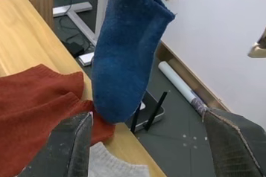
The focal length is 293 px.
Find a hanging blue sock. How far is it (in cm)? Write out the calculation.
Position in the image: (128, 52)
Endpoints: (96, 44), (153, 58)
Apparent size = sqrt((153 - 96)**2 + (58 - 44)**2) = 59 px
Real size ~ 6.8 cm
Depth = focal length * real size / apparent size = 293 * 6.8 / 59 = 33.8 cm
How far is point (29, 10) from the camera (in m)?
0.574
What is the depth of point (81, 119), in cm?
9.1
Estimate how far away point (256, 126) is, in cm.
8.0
